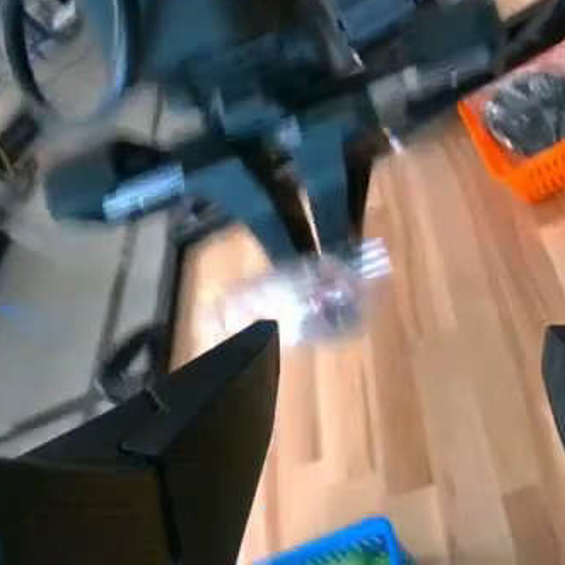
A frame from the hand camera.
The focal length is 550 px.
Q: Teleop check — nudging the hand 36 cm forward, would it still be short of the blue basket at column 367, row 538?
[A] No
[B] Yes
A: A
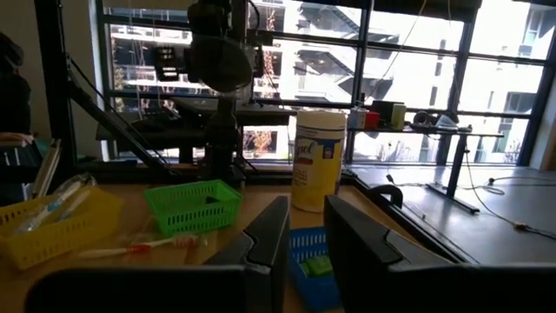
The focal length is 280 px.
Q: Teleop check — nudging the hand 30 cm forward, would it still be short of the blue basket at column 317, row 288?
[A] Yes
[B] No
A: B
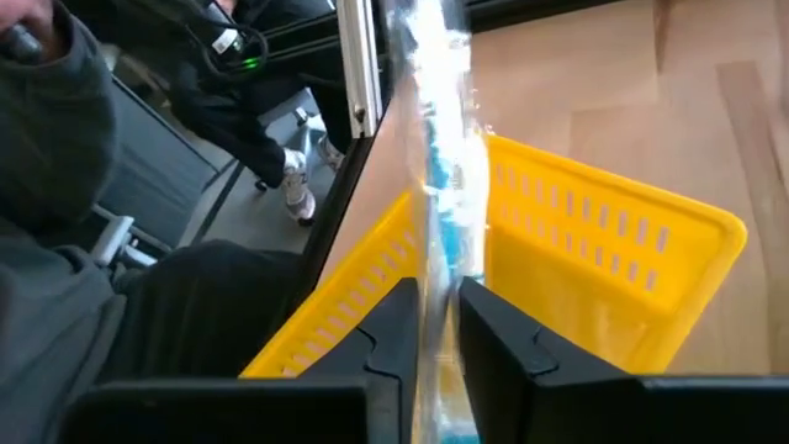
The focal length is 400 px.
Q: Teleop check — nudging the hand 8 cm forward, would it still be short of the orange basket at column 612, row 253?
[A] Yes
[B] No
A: B
